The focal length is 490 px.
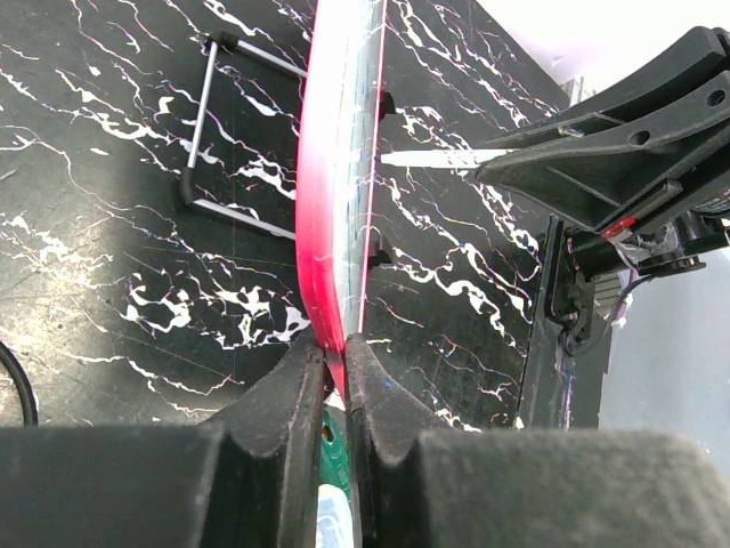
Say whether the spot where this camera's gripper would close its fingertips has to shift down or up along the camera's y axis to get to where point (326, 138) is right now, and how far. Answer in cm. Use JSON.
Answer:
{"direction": "up", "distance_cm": 4.6}

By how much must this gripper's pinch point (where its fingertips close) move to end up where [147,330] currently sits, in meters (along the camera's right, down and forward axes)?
(-0.125, 0.016, 0.150)

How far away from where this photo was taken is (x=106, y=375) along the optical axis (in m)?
0.279

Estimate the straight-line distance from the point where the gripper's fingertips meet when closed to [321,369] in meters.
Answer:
0.042

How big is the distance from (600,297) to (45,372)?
56.7 centimetres

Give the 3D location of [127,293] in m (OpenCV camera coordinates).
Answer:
(-0.147, 0.012, 0.297)

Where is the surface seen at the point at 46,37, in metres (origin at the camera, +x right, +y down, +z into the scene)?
(-0.206, -0.153, 0.306)

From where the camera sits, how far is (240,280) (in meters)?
0.343

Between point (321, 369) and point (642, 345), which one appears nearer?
point (321, 369)

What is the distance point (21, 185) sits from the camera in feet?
0.910

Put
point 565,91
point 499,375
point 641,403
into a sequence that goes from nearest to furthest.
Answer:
point 499,375 < point 641,403 < point 565,91

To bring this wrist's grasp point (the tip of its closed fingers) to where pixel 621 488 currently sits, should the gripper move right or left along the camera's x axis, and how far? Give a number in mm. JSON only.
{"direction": "right", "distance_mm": 26}

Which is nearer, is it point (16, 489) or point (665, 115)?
point (16, 489)

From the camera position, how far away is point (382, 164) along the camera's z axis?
0.453 metres

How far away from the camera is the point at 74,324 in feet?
0.905

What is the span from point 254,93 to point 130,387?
24.2cm

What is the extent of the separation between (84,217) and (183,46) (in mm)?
158

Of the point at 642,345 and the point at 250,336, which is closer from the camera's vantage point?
the point at 250,336

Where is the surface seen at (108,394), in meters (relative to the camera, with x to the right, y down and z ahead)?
(-0.149, 0.070, 0.277)

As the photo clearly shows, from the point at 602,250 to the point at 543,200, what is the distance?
29.9 cm

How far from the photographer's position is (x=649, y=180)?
267 mm

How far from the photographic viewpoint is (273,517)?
0.053 metres

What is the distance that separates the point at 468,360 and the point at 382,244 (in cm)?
13.2

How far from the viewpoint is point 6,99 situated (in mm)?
284

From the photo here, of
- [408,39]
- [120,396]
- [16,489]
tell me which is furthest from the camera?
[408,39]

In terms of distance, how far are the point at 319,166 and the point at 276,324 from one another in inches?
10.43

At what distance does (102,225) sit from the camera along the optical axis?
0.298 meters
